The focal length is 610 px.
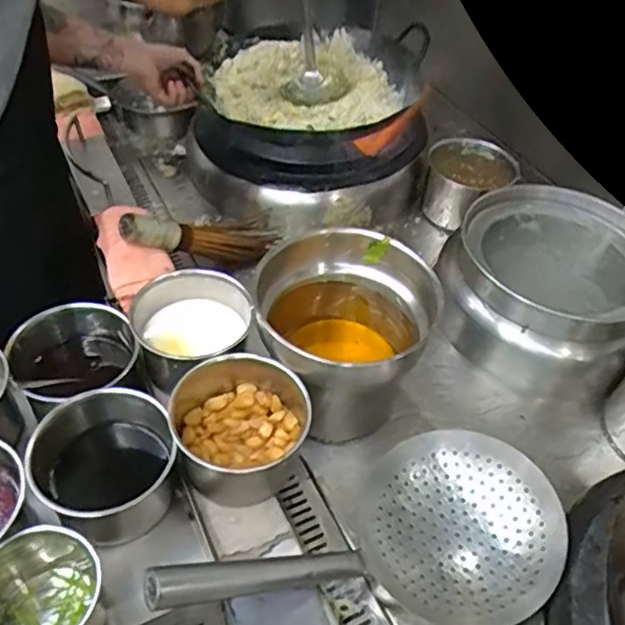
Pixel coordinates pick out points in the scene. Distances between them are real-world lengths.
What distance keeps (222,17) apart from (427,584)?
118.0 centimetres

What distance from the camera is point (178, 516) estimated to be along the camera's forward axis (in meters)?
0.726

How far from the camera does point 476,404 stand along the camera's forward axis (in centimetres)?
91.2

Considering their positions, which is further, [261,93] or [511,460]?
[261,93]

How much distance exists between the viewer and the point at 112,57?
36.39 inches

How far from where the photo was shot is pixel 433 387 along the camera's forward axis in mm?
904

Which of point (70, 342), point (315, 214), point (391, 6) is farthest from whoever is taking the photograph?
point (391, 6)

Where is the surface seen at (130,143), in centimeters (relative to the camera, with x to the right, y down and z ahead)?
(-37.5, -34.8, 124.9)

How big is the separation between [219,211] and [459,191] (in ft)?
1.484

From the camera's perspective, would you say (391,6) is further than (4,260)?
Yes

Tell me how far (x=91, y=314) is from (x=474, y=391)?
586 mm

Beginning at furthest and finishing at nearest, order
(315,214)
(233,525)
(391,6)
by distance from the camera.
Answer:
(391,6), (315,214), (233,525)

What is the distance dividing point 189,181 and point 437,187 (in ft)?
1.570

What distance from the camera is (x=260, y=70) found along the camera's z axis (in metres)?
1.141

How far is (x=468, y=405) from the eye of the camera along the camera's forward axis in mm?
907

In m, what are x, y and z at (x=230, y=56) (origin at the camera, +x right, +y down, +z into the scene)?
(-0.159, -0.496, 1.173)

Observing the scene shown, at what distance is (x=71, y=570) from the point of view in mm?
668

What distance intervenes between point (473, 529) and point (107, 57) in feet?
2.785

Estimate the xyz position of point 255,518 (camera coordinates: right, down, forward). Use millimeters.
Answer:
(-65, 235, 694)

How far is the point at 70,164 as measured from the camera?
38.93 inches

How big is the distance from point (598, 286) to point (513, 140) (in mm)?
613

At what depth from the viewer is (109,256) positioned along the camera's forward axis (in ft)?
3.026

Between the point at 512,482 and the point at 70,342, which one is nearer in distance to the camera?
the point at 512,482
